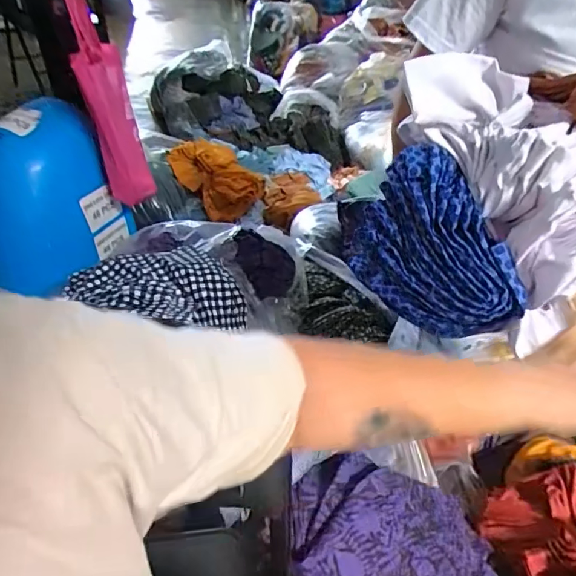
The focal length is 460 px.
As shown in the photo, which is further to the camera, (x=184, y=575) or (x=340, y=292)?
(x=340, y=292)

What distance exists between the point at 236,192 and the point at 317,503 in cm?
123.7

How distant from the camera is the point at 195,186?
1.781 metres

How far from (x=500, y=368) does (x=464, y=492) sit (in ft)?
2.546

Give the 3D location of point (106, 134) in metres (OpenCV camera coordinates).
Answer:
(-0.466, -0.396, 1.196)

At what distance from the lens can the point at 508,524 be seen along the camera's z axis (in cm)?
89.9

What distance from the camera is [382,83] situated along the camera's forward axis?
251.4cm

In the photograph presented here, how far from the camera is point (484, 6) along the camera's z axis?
605 mm

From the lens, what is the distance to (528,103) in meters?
0.524

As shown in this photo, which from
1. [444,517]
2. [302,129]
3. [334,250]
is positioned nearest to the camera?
[444,517]

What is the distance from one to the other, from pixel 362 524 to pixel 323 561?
87 millimetres

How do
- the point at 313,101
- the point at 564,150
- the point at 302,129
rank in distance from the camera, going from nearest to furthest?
the point at 564,150, the point at 302,129, the point at 313,101

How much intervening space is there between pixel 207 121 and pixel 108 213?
161.6 centimetres

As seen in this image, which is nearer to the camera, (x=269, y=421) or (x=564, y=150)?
(x=269, y=421)

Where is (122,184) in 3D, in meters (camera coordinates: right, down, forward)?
(-0.463, -0.290, 1.302)

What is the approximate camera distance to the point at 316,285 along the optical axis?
4.078 feet

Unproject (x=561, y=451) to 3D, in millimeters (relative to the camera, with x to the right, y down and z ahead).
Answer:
(592, 355, 1007)

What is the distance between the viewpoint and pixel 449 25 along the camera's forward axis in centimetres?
62.7

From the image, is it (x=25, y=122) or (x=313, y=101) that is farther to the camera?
(x=313, y=101)

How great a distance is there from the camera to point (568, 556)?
0.778 m

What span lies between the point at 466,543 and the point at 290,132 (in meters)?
2.040

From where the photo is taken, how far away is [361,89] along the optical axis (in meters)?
2.558

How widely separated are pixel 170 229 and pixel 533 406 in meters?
1.085
